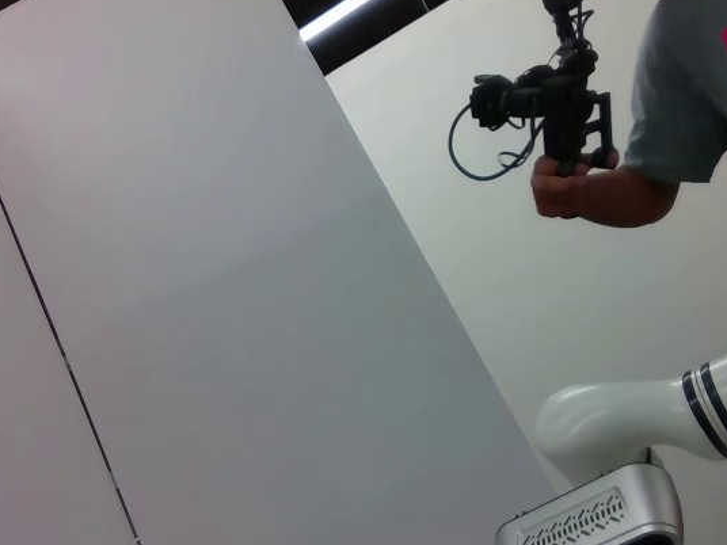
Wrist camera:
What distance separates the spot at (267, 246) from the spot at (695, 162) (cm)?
50.5 cm

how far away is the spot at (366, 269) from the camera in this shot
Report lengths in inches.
35.1 in

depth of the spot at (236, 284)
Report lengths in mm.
910 mm

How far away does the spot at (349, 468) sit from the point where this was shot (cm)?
85.6 cm

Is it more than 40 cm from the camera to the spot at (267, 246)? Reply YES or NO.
YES

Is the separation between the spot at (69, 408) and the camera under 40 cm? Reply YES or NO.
NO

